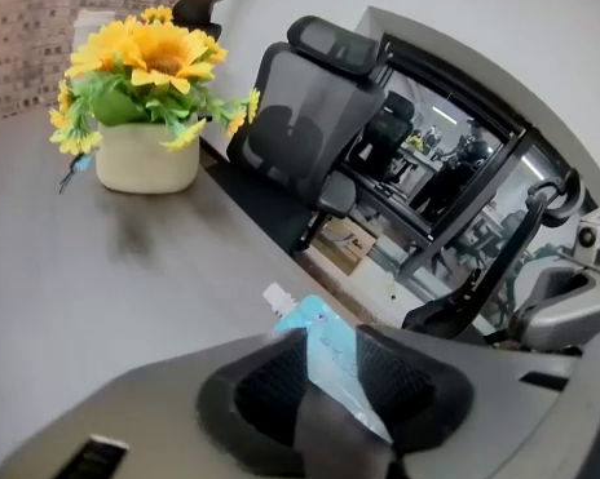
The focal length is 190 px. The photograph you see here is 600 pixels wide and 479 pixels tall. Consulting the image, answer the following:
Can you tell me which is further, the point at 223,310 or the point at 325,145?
the point at 325,145

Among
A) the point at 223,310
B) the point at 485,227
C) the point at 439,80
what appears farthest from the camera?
the point at 485,227

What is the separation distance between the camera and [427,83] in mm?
715

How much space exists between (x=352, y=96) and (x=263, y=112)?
355 mm

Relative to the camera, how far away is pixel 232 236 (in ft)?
0.632

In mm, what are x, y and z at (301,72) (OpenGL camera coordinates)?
(-13, 636, -600)

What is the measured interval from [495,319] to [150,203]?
191.5cm

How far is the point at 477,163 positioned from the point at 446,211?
0.334m

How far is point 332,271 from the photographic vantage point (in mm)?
1197

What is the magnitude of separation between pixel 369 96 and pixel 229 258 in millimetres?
732

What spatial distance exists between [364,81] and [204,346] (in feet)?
2.702

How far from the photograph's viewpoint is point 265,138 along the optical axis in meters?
0.729

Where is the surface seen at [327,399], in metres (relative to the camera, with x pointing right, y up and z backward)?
(0.019, -0.134, -0.137)

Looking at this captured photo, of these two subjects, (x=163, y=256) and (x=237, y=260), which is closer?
(x=163, y=256)

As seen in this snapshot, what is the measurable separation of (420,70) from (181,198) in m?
1.233

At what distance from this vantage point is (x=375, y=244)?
4.451 feet

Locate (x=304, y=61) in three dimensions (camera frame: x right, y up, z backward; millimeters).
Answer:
(-6, 680, -578)

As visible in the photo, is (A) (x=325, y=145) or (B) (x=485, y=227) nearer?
(A) (x=325, y=145)

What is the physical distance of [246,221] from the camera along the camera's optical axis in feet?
0.696

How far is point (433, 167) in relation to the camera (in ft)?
3.070

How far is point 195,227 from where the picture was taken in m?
0.180

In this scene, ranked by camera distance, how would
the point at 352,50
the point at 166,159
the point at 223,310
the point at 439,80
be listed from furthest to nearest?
the point at 439,80 > the point at 352,50 > the point at 166,159 > the point at 223,310

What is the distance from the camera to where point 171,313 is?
12.7 cm
